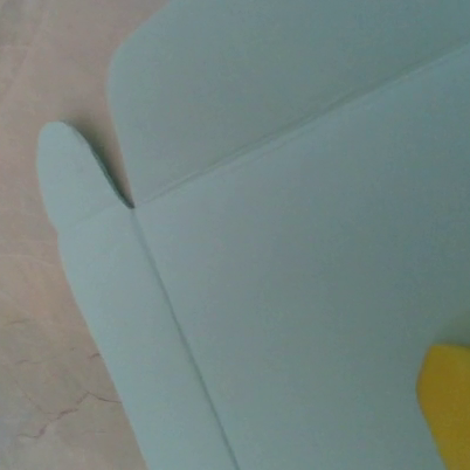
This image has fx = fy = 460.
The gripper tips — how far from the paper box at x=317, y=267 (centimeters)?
3.6 centimetres
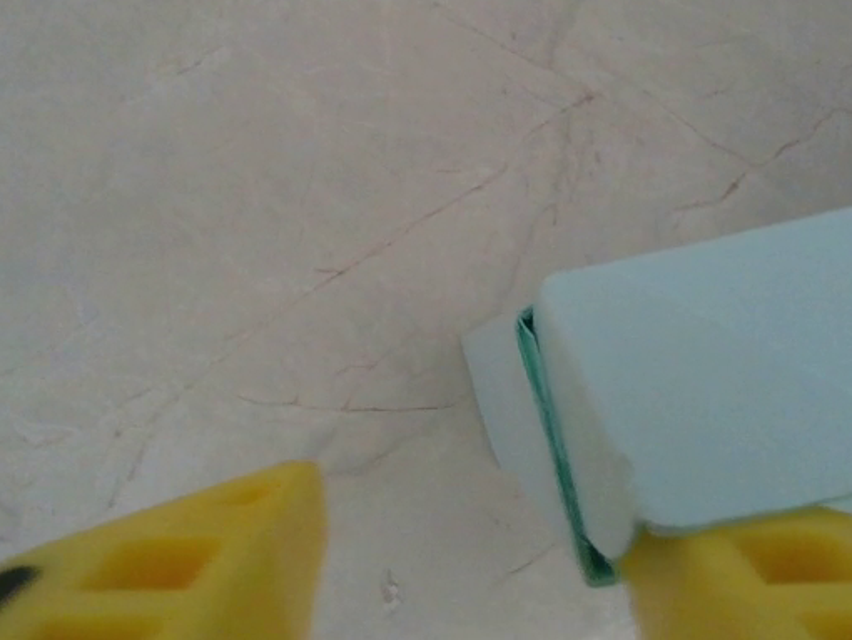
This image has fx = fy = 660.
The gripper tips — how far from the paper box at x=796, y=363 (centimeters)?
4.8 centimetres
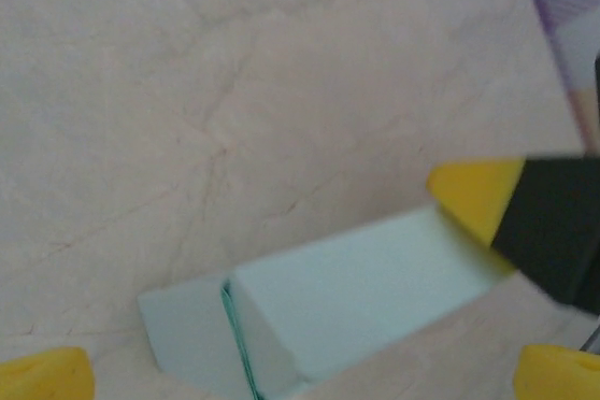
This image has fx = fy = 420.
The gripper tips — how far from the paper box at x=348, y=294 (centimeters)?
4.4 centimetres
